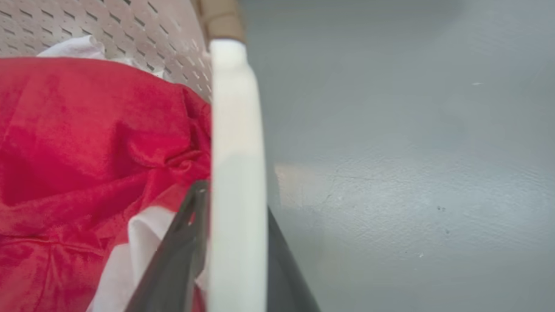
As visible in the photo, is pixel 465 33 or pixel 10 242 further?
pixel 465 33

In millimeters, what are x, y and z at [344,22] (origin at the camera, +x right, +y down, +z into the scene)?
(43, -88, 214)

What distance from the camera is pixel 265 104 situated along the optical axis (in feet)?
0.692

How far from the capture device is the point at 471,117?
0.201 metres

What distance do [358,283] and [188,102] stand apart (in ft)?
0.498

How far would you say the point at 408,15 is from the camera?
0.693 feet

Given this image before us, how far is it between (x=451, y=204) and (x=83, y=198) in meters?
0.208

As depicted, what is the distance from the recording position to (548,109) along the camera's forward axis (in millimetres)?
199

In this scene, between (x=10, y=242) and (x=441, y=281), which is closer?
(x=10, y=242)

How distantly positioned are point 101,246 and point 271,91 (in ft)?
0.469

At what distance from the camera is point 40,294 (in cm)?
12.4

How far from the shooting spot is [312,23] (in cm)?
21.6

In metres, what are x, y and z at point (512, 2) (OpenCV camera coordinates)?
(0.144, -0.095, 0.208)

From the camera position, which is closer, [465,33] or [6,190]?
[6,190]

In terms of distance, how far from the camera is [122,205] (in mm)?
141

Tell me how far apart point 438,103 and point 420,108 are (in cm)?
1.1

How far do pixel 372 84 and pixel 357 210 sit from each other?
8.2 cm

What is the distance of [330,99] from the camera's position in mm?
209

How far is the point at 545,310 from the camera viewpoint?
18.4 centimetres

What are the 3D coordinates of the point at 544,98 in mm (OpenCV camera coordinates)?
(159, -34, 200)

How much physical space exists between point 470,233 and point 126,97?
0.688 feet
